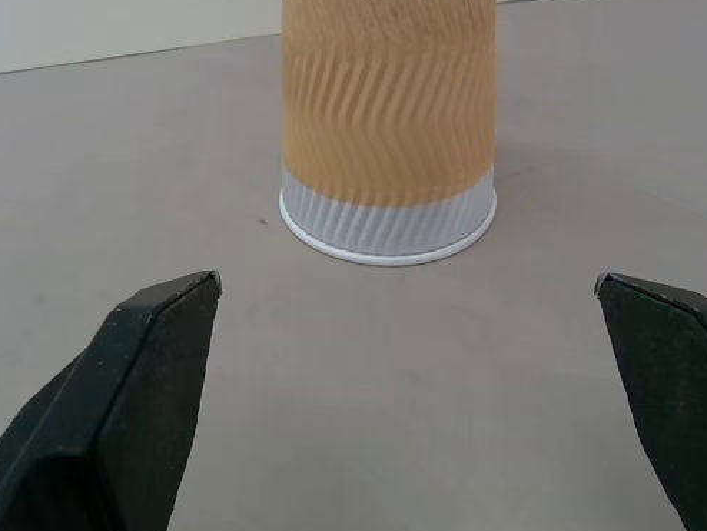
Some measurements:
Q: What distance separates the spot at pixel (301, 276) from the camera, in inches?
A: 6.5 inches
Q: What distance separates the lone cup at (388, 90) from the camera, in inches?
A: 5.7 inches
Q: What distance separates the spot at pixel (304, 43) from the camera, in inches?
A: 5.8 inches
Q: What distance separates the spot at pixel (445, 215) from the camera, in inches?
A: 6.6 inches
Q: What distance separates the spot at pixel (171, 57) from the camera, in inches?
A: 11.7 inches
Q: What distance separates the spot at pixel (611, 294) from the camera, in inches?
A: 3.7 inches
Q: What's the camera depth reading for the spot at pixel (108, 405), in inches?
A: 2.4 inches
